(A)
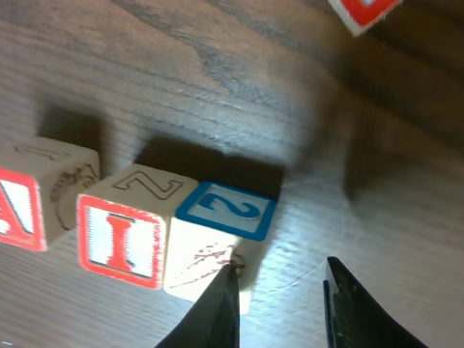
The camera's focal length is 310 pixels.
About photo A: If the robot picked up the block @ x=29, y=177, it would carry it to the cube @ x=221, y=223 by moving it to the right in the frame.
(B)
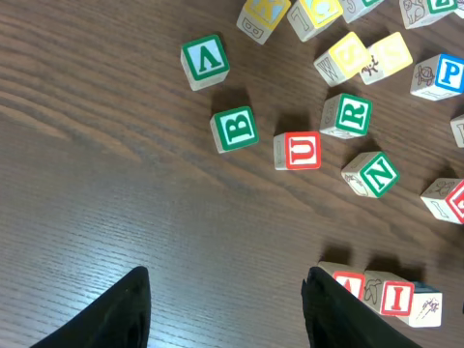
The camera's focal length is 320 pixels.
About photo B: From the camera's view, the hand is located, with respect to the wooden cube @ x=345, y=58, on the left.
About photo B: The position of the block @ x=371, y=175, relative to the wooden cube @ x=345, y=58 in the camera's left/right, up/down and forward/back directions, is 24 mm right, 97 mm down and 5 mm forward.
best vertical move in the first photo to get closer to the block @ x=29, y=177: up
